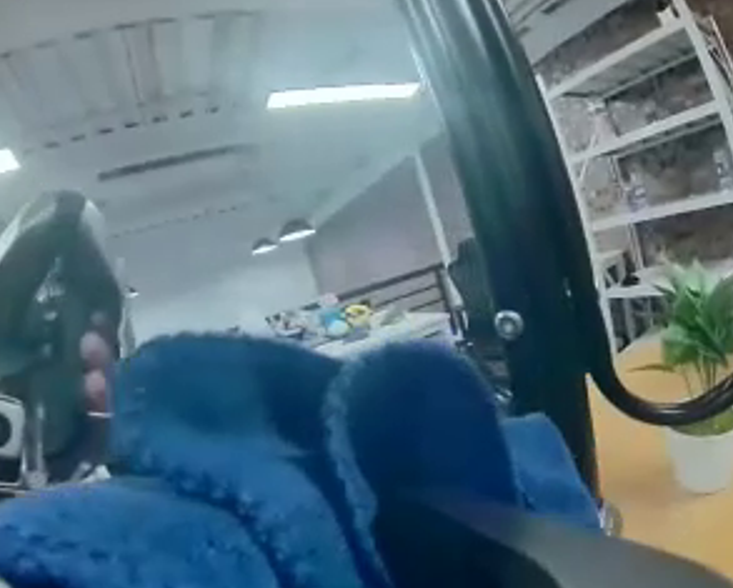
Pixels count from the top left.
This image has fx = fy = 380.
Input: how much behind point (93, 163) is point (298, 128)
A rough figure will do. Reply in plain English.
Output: The extra depth of point (298, 128) over point (93, 163) is 0.9 meters.
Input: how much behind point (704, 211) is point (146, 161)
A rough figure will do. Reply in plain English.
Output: The extra depth of point (146, 161) over point (704, 211) is 1.2 meters.
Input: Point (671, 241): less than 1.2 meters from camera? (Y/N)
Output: N.
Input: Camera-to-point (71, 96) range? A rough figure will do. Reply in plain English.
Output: The distance between the lens and point (71, 96) is 2.2 meters.
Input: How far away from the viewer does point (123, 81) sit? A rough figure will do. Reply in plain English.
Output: The camera depth at point (123, 81) is 2.3 meters.
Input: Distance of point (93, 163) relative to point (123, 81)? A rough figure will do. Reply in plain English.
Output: The vector from point (123, 81) to point (93, 163) has a length of 1.1 meters.
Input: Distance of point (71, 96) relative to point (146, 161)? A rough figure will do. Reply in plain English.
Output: The segment joining point (146, 161) and point (71, 96) has a length of 1.0 meters.
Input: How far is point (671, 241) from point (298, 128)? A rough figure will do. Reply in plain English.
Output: As the crow flies, point (671, 241) to point (298, 128) is 3.6 meters.
